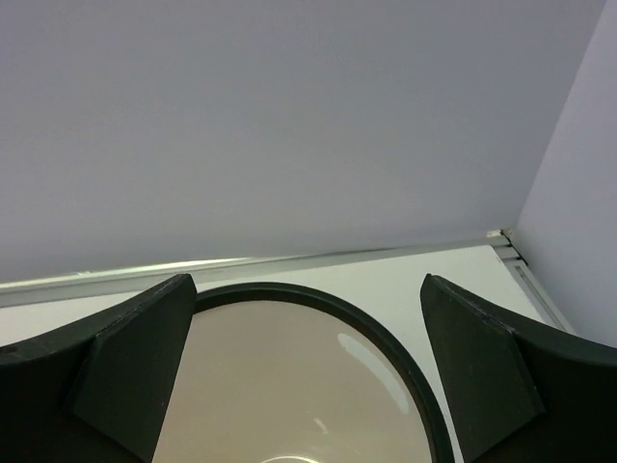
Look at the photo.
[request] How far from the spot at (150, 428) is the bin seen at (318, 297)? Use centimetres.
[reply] 13.7
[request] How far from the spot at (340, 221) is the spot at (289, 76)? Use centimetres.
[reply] 23.4
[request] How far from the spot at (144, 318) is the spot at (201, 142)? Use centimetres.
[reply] 40.0
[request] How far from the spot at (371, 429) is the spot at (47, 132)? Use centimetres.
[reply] 46.8
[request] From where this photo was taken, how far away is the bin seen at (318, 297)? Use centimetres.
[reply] 23.6
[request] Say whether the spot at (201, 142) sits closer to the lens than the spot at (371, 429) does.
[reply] no
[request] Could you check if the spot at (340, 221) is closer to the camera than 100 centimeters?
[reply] yes
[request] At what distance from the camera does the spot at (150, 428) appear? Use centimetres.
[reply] 11.1
